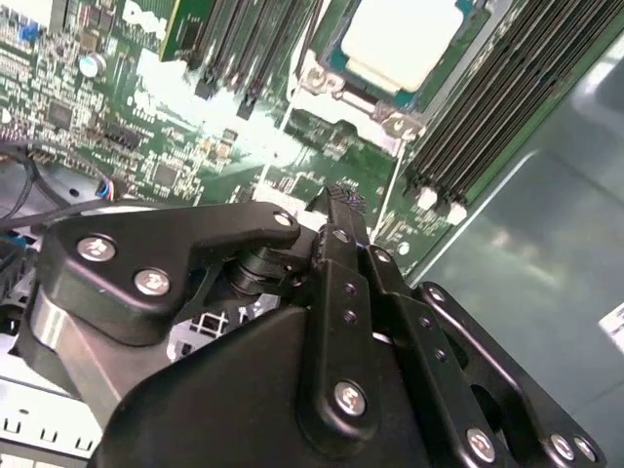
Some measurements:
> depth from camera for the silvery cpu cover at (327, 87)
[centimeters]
about 18.4 centimeters
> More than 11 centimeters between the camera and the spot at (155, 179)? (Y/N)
Y
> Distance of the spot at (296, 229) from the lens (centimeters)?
about 11.9 centimeters
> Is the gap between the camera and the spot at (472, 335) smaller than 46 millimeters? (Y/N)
N
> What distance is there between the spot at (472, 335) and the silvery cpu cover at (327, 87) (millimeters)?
about 130 millimeters
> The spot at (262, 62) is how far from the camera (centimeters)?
about 18.2 centimeters
